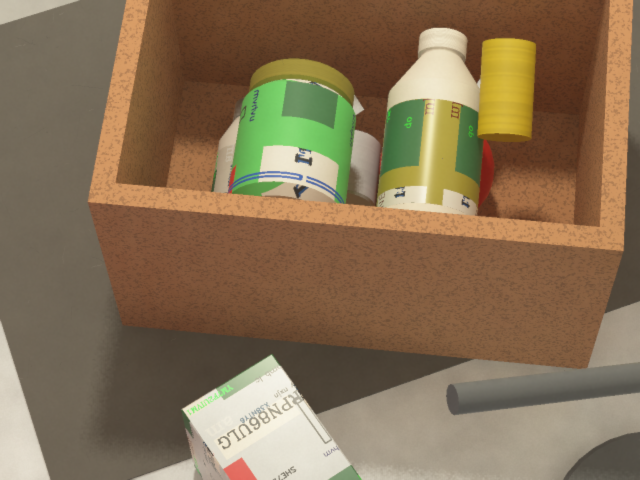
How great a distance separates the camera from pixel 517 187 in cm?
118.2

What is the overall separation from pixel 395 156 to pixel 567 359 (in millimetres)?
178

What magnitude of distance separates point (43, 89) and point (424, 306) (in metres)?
0.334

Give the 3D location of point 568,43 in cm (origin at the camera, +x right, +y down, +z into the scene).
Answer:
(15.9, -12.6, 113.1)

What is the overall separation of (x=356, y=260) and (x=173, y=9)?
0.771 feet

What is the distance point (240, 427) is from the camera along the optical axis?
3.300 feet

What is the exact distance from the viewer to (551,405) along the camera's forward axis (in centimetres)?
111.6

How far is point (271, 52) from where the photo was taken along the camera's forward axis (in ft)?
3.869

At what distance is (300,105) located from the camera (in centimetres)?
105.1

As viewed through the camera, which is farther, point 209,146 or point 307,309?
point 209,146

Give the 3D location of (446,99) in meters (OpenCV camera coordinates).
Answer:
(0.076, -0.084, 1.057)

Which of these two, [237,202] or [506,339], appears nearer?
[237,202]

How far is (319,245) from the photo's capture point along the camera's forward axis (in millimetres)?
1009

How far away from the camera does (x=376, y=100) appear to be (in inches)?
47.81

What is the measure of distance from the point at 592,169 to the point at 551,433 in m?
0.171

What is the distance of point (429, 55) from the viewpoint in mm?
1086

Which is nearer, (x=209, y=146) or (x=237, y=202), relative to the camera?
(x=237, y=202)

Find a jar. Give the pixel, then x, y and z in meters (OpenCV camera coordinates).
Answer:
(295, 133), at (-0.014, -0.063, 1.042)
